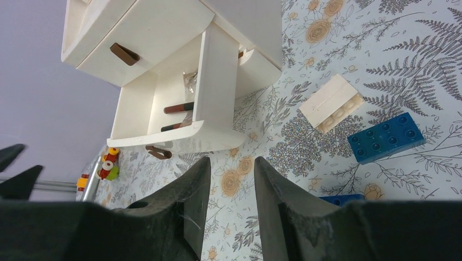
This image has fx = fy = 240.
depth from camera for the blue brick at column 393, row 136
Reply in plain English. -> Close to 9.4 inches.
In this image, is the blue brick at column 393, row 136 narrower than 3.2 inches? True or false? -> True.
